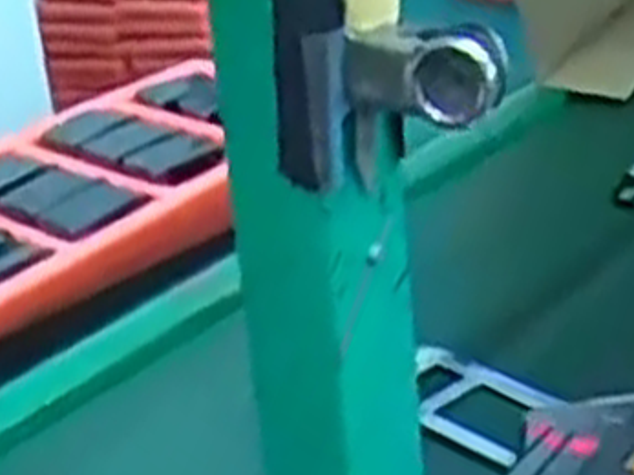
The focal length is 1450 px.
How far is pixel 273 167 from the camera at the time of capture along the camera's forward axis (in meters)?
0.44

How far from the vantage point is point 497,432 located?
0.87 m

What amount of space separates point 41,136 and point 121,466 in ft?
1.42

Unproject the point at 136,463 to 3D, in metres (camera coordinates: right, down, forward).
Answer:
(-0.105, 0.131, 0.843)

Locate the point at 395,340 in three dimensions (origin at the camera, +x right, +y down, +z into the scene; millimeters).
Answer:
(26, 35, 488)

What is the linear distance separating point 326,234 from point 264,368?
0.226ft

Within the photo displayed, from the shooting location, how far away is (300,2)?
0.41 metres

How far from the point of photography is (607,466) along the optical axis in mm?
630

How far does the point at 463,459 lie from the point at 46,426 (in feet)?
0.80

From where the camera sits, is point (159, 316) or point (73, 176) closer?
point (159, 316)

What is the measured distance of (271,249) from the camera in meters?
0.46

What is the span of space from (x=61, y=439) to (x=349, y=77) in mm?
475

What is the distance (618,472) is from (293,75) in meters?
0.28

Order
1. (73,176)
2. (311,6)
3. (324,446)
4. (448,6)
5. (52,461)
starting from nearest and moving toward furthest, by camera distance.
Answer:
(311,6), (324,446), (52,461), (73,176), (448,6)

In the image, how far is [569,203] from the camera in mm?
1530

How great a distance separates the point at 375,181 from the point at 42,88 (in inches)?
75.46

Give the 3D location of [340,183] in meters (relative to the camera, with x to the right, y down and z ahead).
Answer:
(0.007, -0.016, 0.436)

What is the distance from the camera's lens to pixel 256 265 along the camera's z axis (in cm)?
46.8

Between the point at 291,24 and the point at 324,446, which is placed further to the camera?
the point at 324,446

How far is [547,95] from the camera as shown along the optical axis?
4.575ft

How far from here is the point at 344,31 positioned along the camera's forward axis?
0.42 metres

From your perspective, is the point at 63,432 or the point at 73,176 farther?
the point at 73,176

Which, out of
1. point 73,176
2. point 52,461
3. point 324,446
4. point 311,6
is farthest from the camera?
point 73,176
